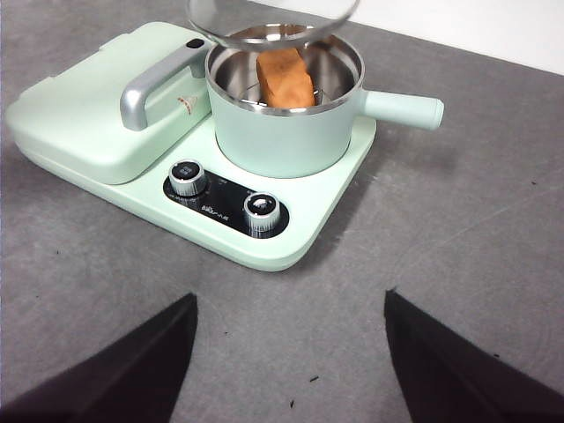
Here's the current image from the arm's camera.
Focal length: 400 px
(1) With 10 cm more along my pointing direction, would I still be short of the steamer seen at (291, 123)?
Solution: yes
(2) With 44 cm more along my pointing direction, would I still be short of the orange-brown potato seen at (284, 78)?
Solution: no
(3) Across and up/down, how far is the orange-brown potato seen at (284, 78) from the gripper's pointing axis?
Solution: left by 0.5 cm, then up by 5.1 cm
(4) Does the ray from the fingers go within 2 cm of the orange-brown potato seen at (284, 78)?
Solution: no
